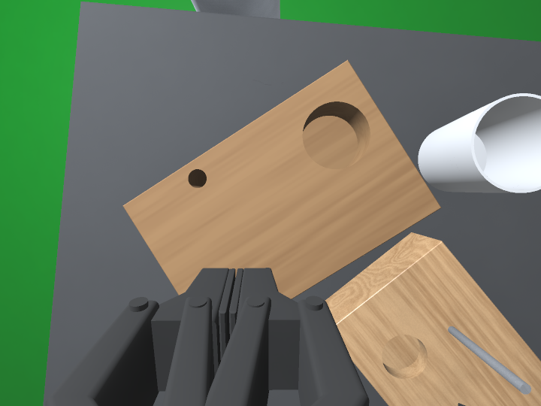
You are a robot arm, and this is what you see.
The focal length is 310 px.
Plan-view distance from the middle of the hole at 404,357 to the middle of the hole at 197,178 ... 18 cm
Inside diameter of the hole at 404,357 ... 3 cm
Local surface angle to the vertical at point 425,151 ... 2 deg
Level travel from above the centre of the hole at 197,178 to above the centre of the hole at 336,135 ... 9 cm
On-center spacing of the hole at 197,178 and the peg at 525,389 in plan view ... 20 cm
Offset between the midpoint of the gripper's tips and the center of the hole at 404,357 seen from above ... 12 cm
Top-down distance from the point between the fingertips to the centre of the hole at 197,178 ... 6 cm
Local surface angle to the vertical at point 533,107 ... 1 deg
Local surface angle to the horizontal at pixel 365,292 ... 90 deg
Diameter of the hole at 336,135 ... 4 cm
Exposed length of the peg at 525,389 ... 7 cm
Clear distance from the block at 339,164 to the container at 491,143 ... 3 cm
